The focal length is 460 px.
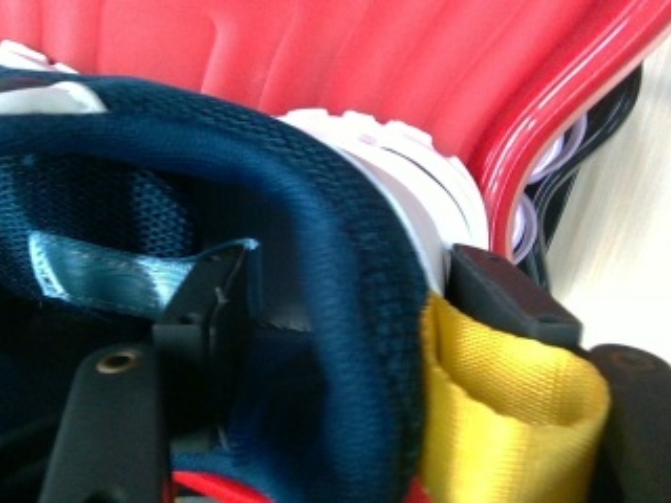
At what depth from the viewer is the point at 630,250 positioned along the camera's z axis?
407mm

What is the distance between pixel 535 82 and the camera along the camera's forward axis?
148 mm

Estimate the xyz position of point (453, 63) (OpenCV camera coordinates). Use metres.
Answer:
(0.039, -0.062, 0.153)

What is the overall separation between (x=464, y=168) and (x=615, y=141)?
0.325 meters

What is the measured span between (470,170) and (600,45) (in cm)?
5.1

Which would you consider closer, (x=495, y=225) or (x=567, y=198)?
(x=495, y=225)

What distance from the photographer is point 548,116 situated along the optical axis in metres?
0.147

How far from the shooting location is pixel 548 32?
0.146m

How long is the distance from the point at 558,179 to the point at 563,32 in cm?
20.5

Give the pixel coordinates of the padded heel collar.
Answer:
[321,242]

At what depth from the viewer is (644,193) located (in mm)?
399

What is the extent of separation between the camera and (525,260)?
0.341 m

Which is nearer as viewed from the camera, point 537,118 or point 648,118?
point 537,118

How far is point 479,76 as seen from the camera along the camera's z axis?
153 mm

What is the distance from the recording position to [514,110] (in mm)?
150

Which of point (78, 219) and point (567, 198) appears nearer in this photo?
point (78, 219)

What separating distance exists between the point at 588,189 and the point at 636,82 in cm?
12.5

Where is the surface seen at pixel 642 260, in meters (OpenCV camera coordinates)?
(0.261, 0.008, 0.404)
